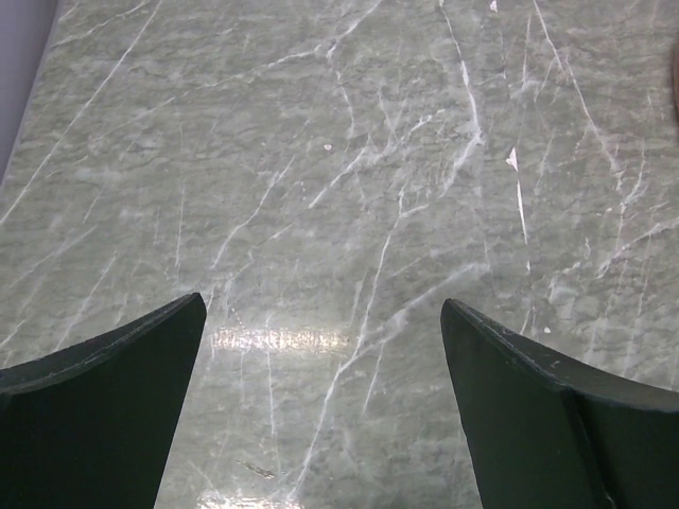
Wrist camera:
Pixel (360, 228) appears at a camera distance of 37.8 cm.
From the viewpoint of this photo, pixel (198, 371) is 34.4 cm away.
Pixel (581, 235) lies at roughly 36.5 cm from the camera.
In camera coordinates, pixel (167, 407) has a depth of 12.0 cm.
